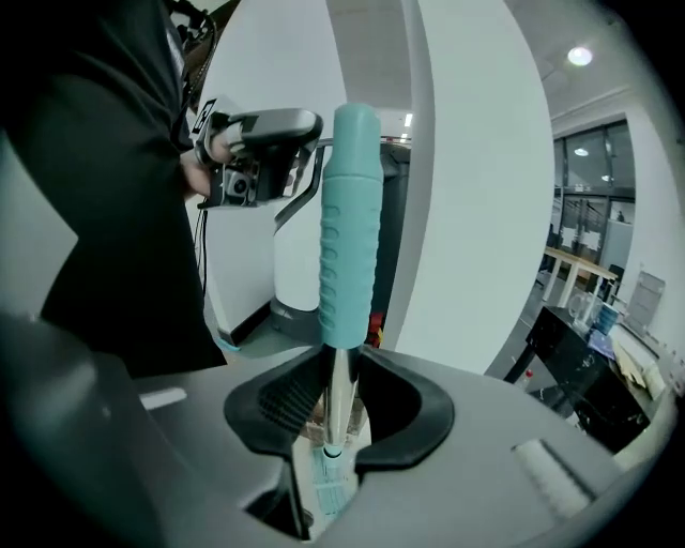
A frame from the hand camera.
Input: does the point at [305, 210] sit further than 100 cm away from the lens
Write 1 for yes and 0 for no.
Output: 0
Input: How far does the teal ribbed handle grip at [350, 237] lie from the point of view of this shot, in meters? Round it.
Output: About 0.08 m from the camera.
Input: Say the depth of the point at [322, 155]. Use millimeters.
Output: Close to 575 mm.
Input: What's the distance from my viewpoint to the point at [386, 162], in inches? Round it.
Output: 21 in.
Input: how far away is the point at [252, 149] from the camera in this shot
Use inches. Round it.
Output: The depth is 6 in.
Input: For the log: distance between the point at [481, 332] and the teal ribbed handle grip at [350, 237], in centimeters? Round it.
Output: They're about 28 cm apart.
